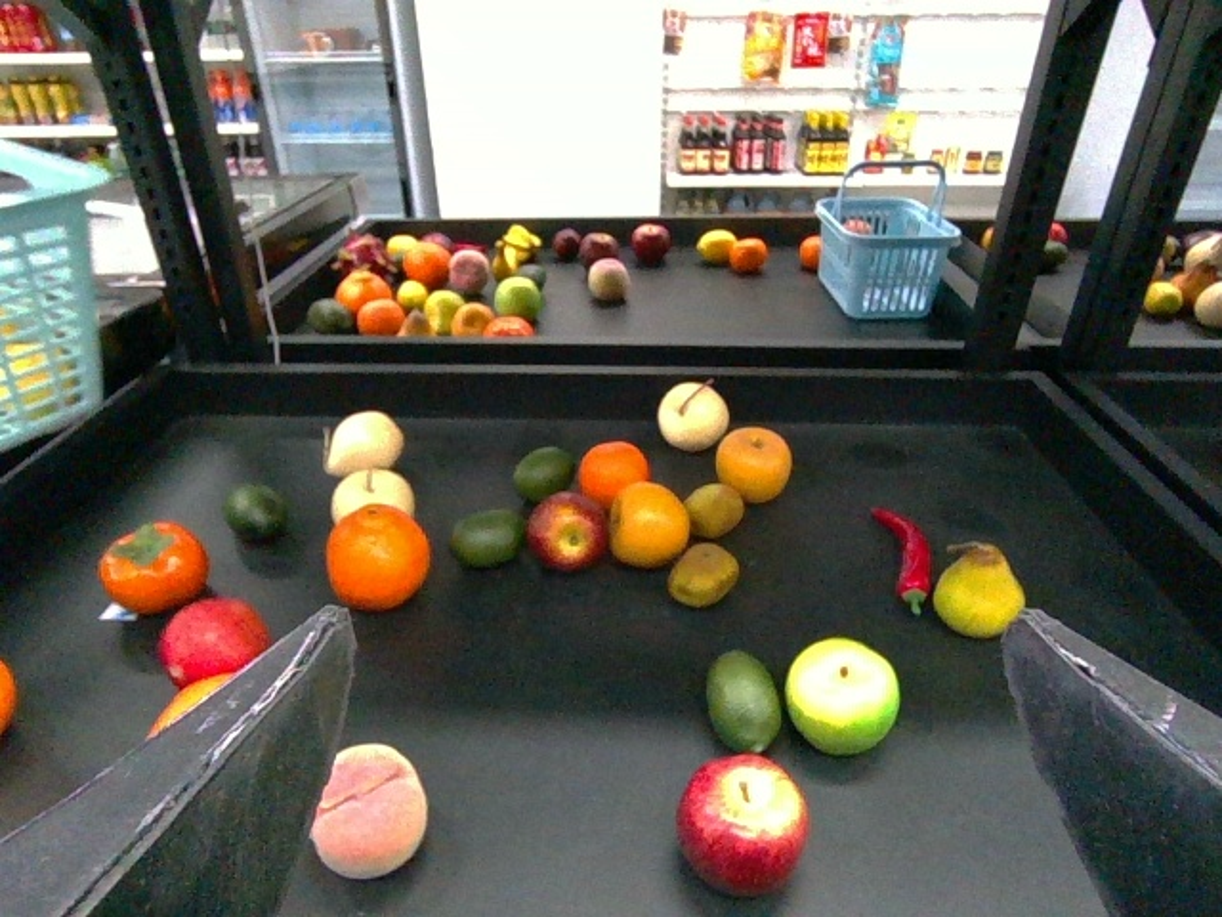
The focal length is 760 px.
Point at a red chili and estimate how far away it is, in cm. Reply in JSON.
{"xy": [913, 581], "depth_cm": 72.6}
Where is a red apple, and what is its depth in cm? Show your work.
Pixel: (739, 820)
Edges: (676, 824), (808, 824)
Size in pixels = 808 − 676 = 132 px
Actual size ≈ 8.2 cm
Distance from the camera = focal length × actual size / size in pixels = 760 × 8.2 / 132 = 47.2 cm
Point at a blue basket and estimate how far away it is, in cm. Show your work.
Pixel: (881, 272)
Edges: (823, 243), (958, 237)
Size in pixels = √((958 − 823)² + (243 − 237)²) = 135 px
Actual size ≈ 27.2 cm
Distance from the camera = focal length × actual size / size in pixels = 760 × 27.2 / 135 = 153.1 cm
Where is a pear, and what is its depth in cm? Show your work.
Pixel: (978, 593)
Edges: (978, 543), (978, 637)
Size in pixels = 637 − 543 = 94 px
Actual size ≈ 8.3 cm
Distance from the camera = focal length × actual size / size in pixels = 760 × 8.3 / 94 = 67.1 cm
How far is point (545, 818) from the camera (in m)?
0.535
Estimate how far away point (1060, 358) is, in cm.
110.2
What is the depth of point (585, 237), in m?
1.853
